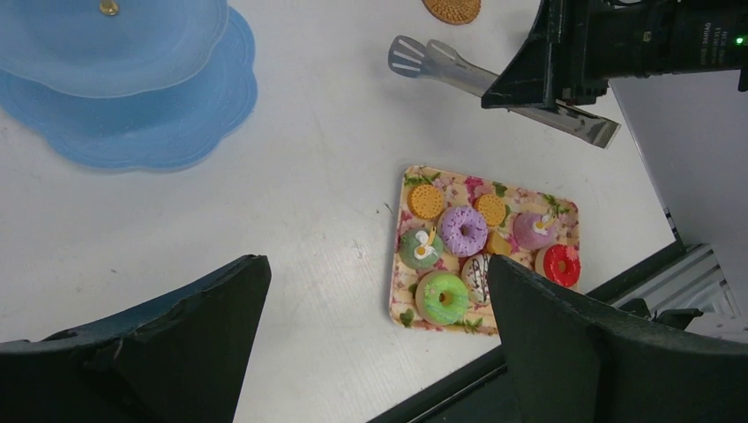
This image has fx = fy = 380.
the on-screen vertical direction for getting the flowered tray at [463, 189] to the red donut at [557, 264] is down
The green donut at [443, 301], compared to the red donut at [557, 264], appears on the left side in the image.
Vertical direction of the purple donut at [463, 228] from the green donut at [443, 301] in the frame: up
